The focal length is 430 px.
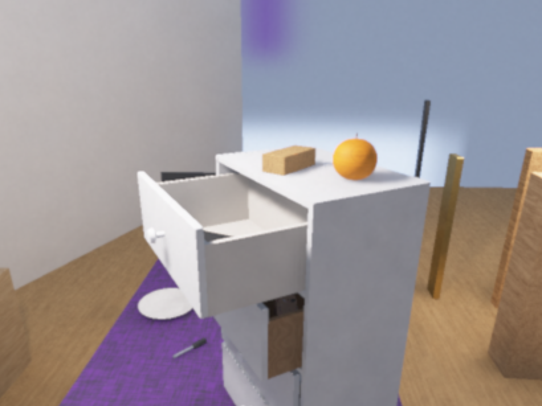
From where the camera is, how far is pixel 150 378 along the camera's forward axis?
118.1cm

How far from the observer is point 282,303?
895 millimetres

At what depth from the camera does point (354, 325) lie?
30.29 inches

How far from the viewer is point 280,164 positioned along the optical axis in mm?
789

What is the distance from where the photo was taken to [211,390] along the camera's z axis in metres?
1.142

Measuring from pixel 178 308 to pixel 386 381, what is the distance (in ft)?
2.864

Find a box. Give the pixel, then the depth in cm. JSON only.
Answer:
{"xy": [288, 160], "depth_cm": 79.2}

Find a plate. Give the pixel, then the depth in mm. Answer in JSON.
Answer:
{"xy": [164, 303], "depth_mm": 1556}

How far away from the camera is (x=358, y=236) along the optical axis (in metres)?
0.708

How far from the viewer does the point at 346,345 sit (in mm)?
775

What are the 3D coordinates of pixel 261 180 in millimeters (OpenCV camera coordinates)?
(-18, -40, 782)

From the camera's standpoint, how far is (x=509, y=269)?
7.822 feet

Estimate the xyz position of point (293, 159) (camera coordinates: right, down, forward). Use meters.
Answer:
(0.041, -0.081, 0.806)
